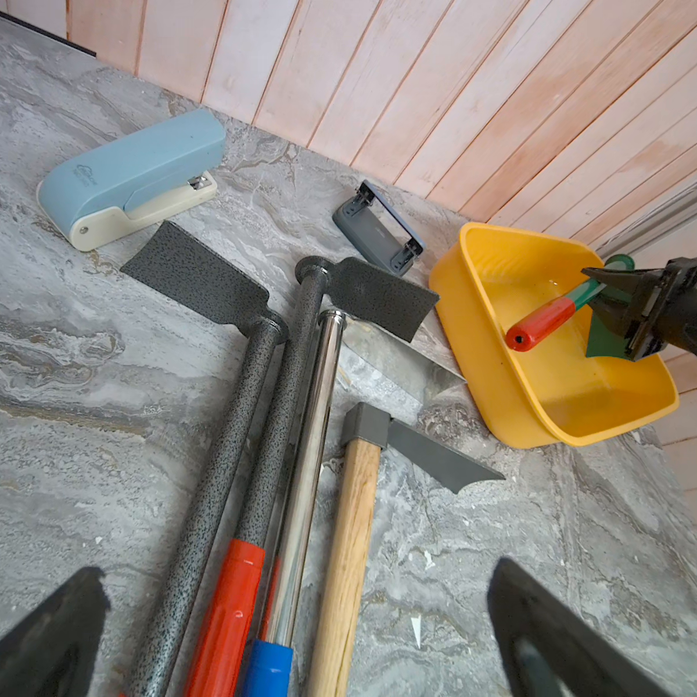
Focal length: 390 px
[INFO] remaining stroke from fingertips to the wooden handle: 8.0 cm
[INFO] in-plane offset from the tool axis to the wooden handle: 2.4 cm right, 16.8 cm down
